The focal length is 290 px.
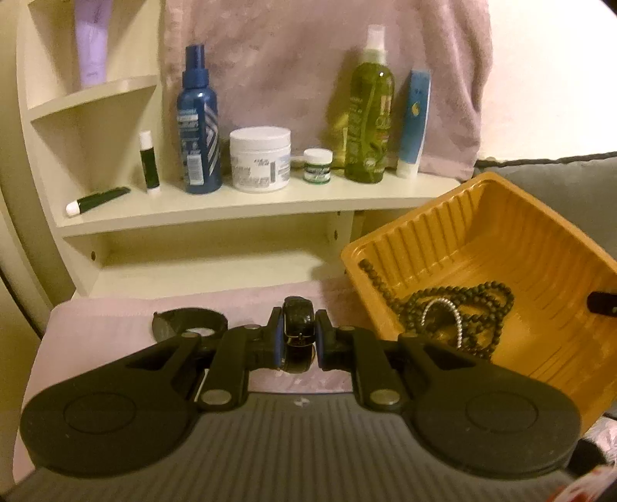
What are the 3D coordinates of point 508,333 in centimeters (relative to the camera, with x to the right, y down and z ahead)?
(18.8, 8.0, 20.3)

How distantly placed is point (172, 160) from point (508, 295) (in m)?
0.387

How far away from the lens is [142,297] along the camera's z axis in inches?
11.37

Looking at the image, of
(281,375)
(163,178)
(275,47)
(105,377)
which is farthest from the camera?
(163,178)

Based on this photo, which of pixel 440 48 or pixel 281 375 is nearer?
pixel 281 375

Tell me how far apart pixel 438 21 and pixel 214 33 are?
26.4 cm

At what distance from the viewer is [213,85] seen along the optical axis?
0.259 meters

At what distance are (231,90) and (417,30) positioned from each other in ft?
0.770

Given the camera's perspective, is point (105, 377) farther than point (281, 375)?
No

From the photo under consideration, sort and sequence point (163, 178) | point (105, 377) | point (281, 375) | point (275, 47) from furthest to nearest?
point (163, 178) → point (275, 47) → point (281, 375) → point (105, 377)

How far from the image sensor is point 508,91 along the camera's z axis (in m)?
0.358

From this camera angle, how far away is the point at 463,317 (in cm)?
22.3

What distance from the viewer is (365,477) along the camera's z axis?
3.7 cm

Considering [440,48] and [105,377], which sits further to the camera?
[440,48]

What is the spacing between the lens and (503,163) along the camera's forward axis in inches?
13.52

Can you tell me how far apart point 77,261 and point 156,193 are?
5.16 inches

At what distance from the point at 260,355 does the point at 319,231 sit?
0.320m

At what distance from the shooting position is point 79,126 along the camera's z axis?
24.7 centimetres

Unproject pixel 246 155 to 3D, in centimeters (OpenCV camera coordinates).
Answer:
(-5.2, -8.5, 26.1)

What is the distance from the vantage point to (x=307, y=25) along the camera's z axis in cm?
24.0

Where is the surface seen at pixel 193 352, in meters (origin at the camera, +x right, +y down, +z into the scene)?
(-0.033, 0.033, 0.080)

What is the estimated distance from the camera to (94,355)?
0.681 ft

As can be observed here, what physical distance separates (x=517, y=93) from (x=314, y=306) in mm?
521
